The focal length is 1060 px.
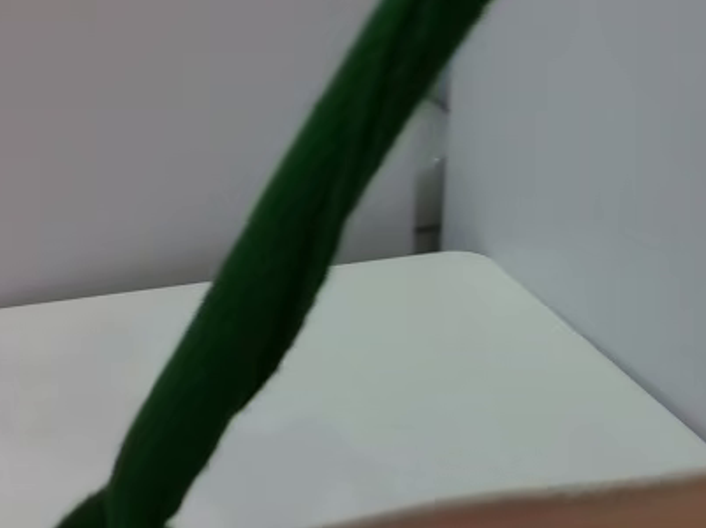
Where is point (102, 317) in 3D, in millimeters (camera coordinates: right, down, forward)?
(-160, 34, 678)

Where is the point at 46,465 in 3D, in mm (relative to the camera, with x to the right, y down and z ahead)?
(-152, 100, 526)

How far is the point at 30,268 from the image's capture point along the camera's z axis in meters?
0.713

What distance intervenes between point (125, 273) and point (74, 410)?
0.183 meters

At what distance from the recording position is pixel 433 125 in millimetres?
825

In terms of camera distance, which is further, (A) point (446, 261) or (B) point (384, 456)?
(A) point (446, 261)

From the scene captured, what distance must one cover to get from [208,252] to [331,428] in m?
0.242

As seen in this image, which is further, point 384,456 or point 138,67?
point 138,67

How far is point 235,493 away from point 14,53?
322 millimetres

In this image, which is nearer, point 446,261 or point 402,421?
point 402,421

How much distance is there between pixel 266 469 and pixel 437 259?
0.961 ft

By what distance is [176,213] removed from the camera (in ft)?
2.426

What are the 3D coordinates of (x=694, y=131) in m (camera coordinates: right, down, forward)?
(0.169, -0.066, 0.539)

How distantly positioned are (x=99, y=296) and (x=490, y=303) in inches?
10.58

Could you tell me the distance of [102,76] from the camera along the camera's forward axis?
684 mm

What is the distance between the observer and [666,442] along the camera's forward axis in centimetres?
55.3

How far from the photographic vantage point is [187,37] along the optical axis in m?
0.695

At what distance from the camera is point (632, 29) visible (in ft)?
1.901

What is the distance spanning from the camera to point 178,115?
2.339 ft

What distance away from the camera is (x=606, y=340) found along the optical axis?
64.0 cm

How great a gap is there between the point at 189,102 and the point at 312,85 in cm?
8.9
